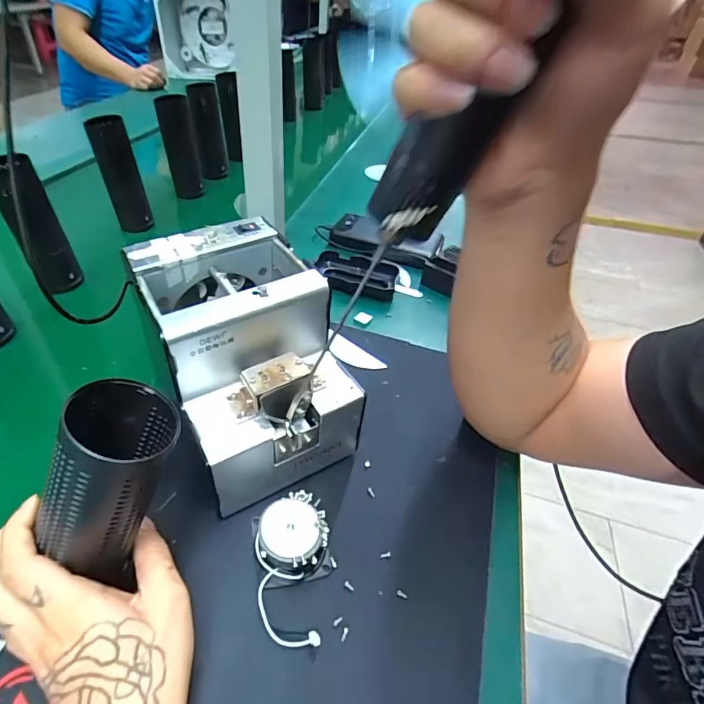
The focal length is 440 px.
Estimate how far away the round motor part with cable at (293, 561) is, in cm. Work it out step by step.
Edges: (291, 491), (300, 648)
Real size ≈ 10.6 cm
Apparent size = √((300 - 291)² + (648 - 491)²) = 157 px
Depth = focal length · real size / apparent size = 440 · 10.6 / 157 = 29.7 cm
